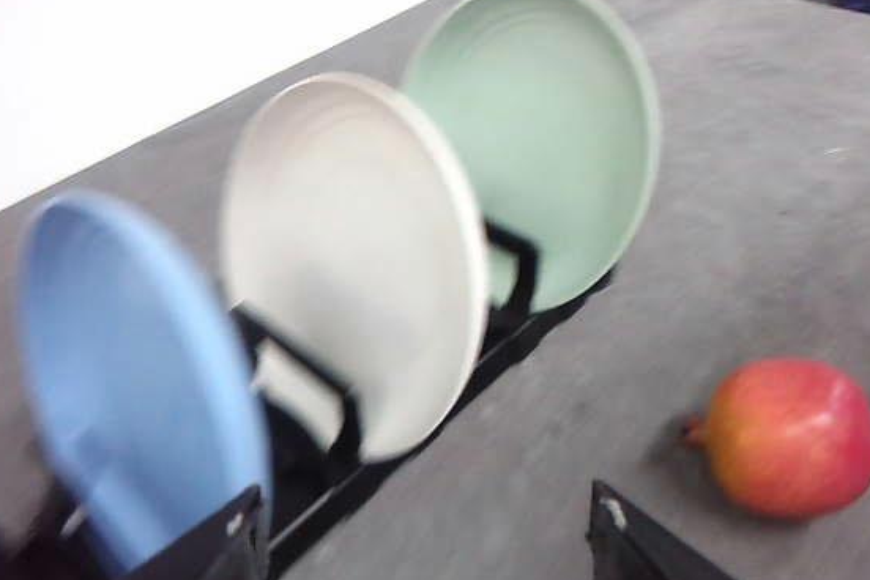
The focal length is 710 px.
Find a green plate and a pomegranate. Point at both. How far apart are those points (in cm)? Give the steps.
Green plate: pixel (531, 76), depth ≈ 46.4 cm
Pomegranate: pixel (788, 438), depth ≈ 33.8 cm
Offset in the image plane ≈ 23.9 cm
Depth offset = 46.4 - 33.8 = 12.6 cm
Total distance = √(offset in the image plane² + depth offset²) = √(23.9² + 12.6²) = 27.0 cm
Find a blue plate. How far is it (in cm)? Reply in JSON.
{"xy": [150, 421], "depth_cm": 36.9}
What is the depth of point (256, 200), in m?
0.44
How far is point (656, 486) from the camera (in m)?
0.40
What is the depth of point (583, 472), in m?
0.41
